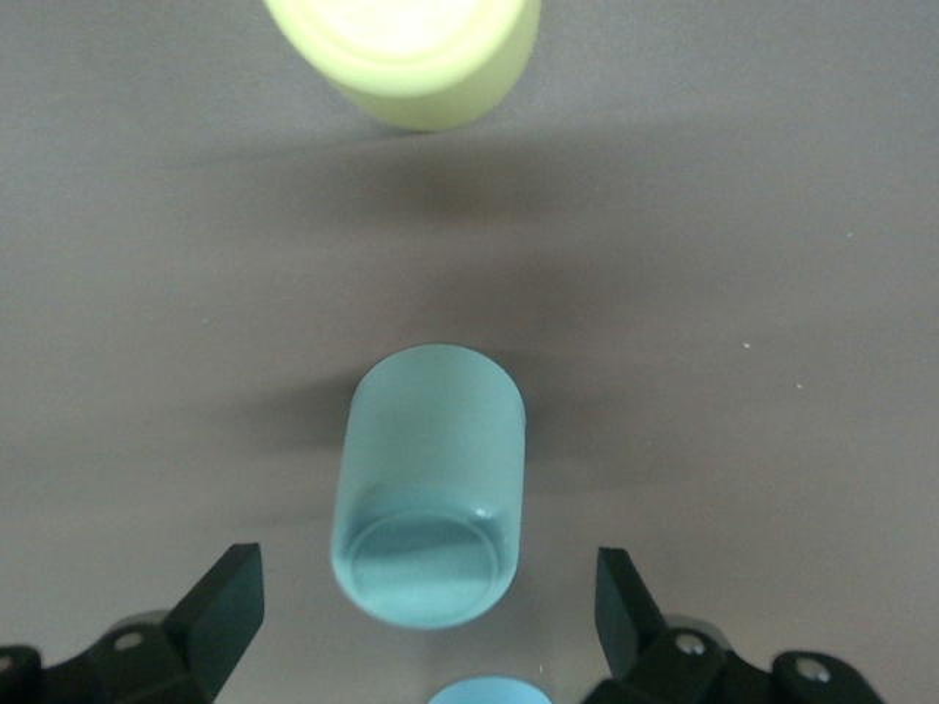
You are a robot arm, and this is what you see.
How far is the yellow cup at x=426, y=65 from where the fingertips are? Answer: 128 millimeters.
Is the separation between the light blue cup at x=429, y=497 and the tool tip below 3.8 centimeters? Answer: Yep.
